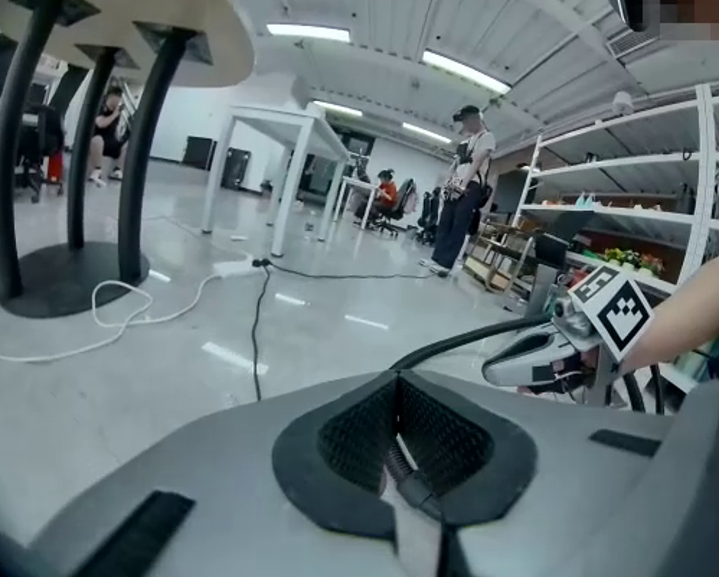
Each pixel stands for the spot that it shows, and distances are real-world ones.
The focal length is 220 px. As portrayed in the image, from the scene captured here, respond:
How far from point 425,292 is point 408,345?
683 mm

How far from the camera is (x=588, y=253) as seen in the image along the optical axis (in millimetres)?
1203

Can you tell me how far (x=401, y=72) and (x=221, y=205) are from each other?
3723 millimetres

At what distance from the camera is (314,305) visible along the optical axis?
2.671 feet

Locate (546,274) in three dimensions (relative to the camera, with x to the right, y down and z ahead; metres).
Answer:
(0.913, -0.046, 0.832)

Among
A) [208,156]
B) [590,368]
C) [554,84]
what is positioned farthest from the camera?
[208,156]

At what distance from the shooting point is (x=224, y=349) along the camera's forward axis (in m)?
0.49

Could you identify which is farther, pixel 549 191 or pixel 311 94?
pixel 311 94

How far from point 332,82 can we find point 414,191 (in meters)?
3.28

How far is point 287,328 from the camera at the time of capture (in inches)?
25.27

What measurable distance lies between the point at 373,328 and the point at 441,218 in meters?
1.65

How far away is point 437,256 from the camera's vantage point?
2.03 meters

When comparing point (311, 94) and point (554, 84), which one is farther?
point (311, 94)

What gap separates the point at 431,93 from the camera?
3065 millimetres

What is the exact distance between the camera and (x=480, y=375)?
0.62 m

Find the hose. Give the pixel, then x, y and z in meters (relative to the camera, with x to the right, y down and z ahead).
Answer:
[456,339], at (0.312, 0.175, 0.667)

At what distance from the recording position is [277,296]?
31.35 inches

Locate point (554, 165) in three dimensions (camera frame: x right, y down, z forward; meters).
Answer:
(2.910, -1.844, 2.173)
